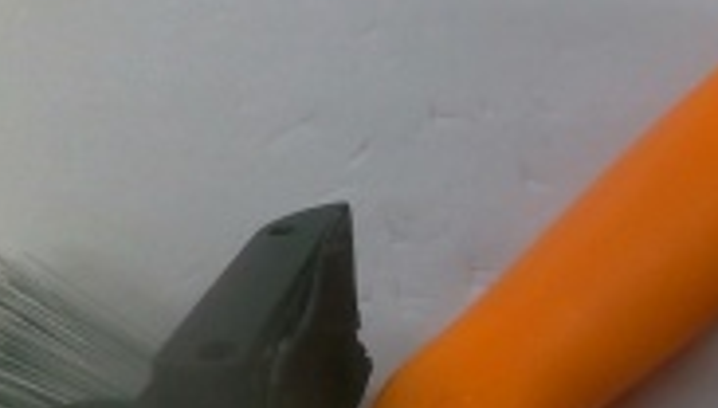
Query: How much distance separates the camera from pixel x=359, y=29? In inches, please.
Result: ~5.7 in
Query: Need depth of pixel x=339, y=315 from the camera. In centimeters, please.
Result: ~8.7 cm
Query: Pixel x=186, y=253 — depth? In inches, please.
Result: ~5.0 in
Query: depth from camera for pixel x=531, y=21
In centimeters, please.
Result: ~14.0 cm
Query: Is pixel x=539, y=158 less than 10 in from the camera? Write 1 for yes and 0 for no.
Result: 1
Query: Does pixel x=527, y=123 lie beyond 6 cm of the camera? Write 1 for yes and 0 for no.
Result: 1
